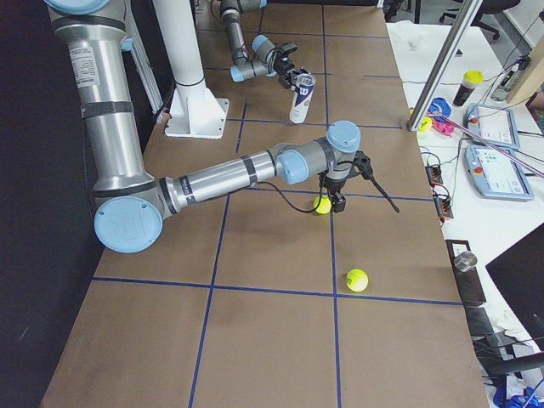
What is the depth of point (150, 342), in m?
0.93
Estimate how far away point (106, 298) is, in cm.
100.1
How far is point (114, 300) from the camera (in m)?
1.00
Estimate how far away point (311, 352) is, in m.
0.91
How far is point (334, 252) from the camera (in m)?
1.09
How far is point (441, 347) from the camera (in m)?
0.92
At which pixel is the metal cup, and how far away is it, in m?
(463, 262), 1.079 m
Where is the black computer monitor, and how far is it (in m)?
(518, 274), 0.886 m
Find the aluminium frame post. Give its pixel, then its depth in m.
(466, 15), 1.024 m
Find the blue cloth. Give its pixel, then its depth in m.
(439, 108), 1.672 m
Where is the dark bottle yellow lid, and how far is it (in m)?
(472, 77), 1.560 m
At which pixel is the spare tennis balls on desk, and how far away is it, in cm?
(425, 125), 155.1 cm
